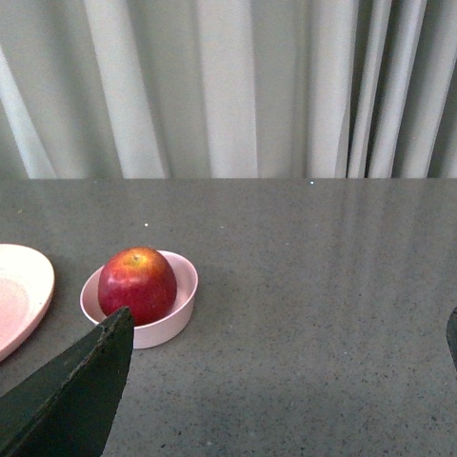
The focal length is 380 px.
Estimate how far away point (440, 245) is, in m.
0.53
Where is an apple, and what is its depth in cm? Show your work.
Location: (137, 280)
Edge pixels: (98, 286), (176, 286)
Apparent size = 176 − 98 = 78 px
Real size ≈ 7.7 cm
Depth = focal length × real size / apparent size = 380 × 7.7 / 78 = 37.5 cm
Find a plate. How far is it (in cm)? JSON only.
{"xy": [4, 281], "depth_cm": 46.0}
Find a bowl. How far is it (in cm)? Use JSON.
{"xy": [154, 333], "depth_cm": 36.7}
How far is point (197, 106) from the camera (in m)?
0.67
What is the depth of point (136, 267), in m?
0.37
